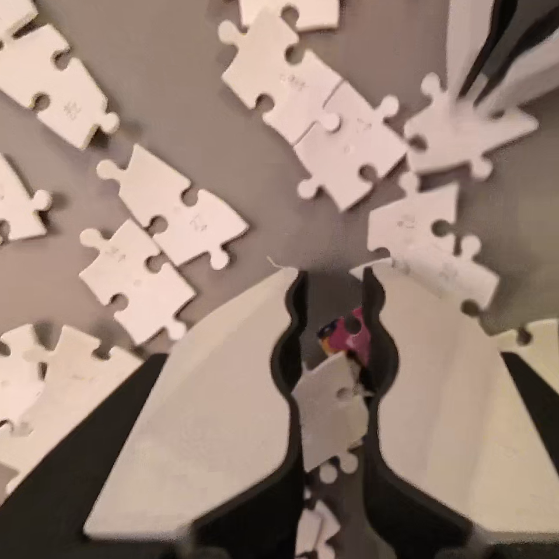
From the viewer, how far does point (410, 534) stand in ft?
0.21

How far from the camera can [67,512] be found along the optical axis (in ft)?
0.22

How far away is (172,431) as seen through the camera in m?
0.08

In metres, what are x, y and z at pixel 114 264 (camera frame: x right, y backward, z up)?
(-0.049, -0.153, 0.004)

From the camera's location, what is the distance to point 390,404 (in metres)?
0.08

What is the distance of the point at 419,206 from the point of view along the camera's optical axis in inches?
5.60

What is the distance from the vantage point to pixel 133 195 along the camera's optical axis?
151 mm

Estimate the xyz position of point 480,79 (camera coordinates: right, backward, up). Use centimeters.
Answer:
(6.0, -13.6, 5.9)

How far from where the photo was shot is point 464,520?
0.194 ft

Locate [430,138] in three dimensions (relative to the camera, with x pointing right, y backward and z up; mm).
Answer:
(47, -141, 43)

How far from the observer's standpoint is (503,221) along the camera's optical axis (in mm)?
141

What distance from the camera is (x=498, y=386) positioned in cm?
8.0
